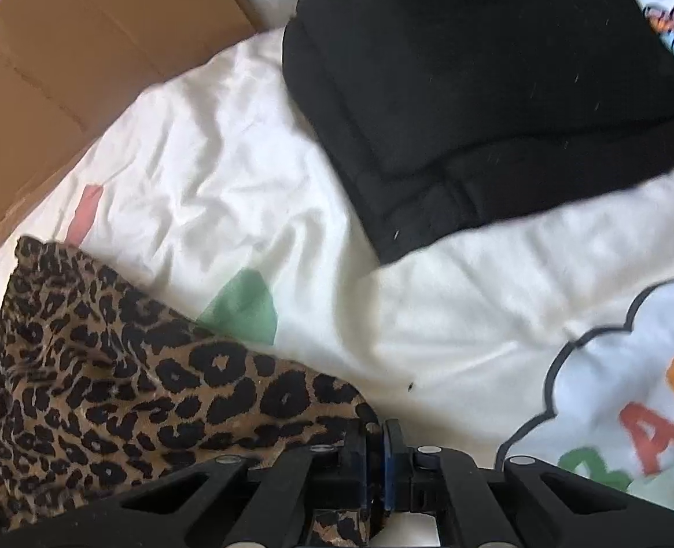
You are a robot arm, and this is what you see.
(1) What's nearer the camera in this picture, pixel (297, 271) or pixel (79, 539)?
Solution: When pixel (297, 271) and pixel (79, 539) are compared by distance to the camera, the closer is pixel (79, 539).
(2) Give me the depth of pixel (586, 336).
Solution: Pixel (586, 336) appears at a camera distance of 167 millimetres.
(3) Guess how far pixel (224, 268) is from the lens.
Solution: The distance from the camera to pixel (224, 268) is 248 millimetres.
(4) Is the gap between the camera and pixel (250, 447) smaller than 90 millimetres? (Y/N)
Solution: N
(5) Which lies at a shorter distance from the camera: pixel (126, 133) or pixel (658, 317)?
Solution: Of pixel (126, 133) and pixel (658, 317), the one in front from the camera's view is pixel (658, 317).
